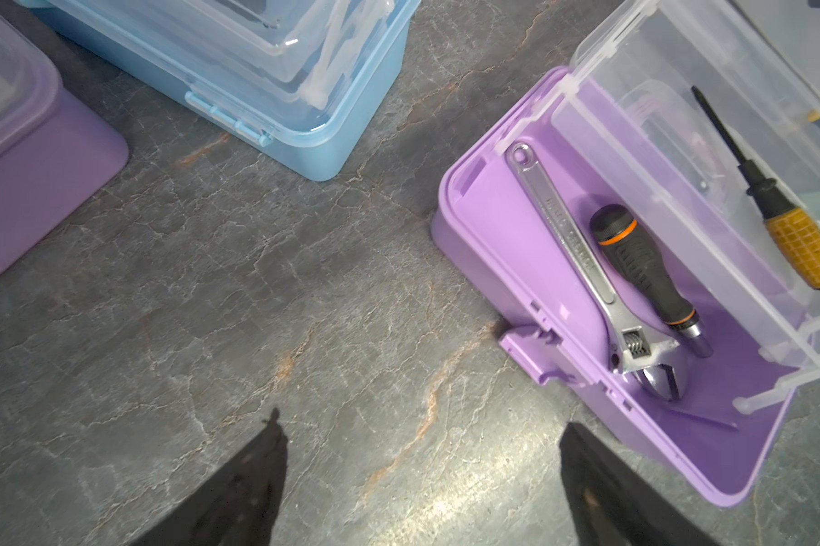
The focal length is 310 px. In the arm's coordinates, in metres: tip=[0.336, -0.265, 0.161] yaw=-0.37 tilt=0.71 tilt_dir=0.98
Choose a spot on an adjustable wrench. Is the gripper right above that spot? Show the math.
Adjustable wrench: at (577, 255)
Going straight down, the gripper lands at: (381, 383)
Gap right in the image ≈ 0.168 m
Gap up in the image ≈ 0.098 m
Image right, in the arm's axes = (cos(yaw), sin(yaw)) = (cos(-0.37), sin(-0.37)) = (0.932, -0.362)
Image up, in the arm's axes = (-sin(yaw), cos(yaw)) = (0.362, 0.932)
Move = gap right × image right + gap up × image up = 0.168 × (0.932, -0.362) + 0.098 × (0.362, 0.932) = (0.192, 0.031) m
Goal = tip + move = (0.336, -0.265) + (0.192, 0.031) = (0.528, -0.234) m
Distance to move = √(0.192² + 0.031²) = 0.194 m
Lined up (within 0.02 m)? 0.194 ≥ 0.02, so no
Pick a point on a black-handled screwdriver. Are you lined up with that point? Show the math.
Black-handled screwdriver: at (638, 265)
Going straight down, the gripper lands at: (381, 383)
Gap right in the image ≈ 0.207 m
Gap up in the image ≈ 0.086 m
Image right, in the arm's axes = (cos(yaw), sin(yaw)) = (cos(-0.37), sin(-0.37)) = (0.932, -0.362)
Image up, in the arm's axes = (-sin(yaw), cos(yaw)) = (0.362, 0.932)
Move = gap right × image right + gap up × image up = 0.207 × (0.932, -0.362) + 0.086 × (0.362, 0.932) = (0.224, 0.005) m
Goal = tip + move = (0.336, -0.265) + (0.224, 0.005) = (0.560, -0.260) m
Distance to move = √(0.224² + 0.005²) = 0.224 m
Lined up (within 0.02 m)? 0.224 ≥ 0.02, so no
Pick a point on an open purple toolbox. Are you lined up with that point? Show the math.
Open purple toolbox: at (511, 222)
Going straight down, the gripper lands at: (381, 383)
Gap right in the image ≈ 0.112 m
Gap up in the image ≈ 0.126 m
Image right, in the arm's axes = (cos(yaw), sin(yaw)) = (cos(-0.37), sin(-0.37)) = (0.932, -0.362)
Image up, in the arm's axes = (-sin(yaw), cos(yaw)) = (0.362, 0.932)
Move = gap right × image right + gap up × image up = 0.112 × (0.932, -0.362) + 0.126 × (0.362, 0.932) = (0.150, 0.077) m
Goal = tip + move = (0.336, -0.265) + (0.150, 0.077) = (0.486, -0.188) m
Distance to move = √(0.150² + 0.077²) = 0.169 m
Lined up (within 0.02 m)? 0.169 ≥ 0.02, so no
